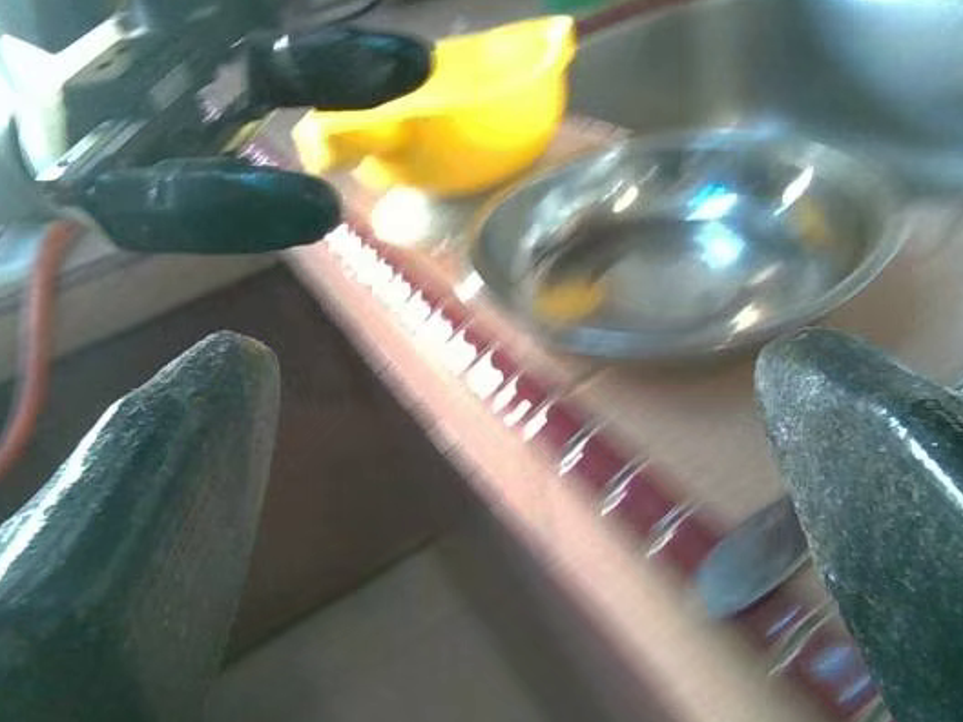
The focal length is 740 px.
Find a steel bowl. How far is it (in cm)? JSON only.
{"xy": [699, 245], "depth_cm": 29.0}
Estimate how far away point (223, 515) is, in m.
0.077
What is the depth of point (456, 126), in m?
0.309
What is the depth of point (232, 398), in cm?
8.2
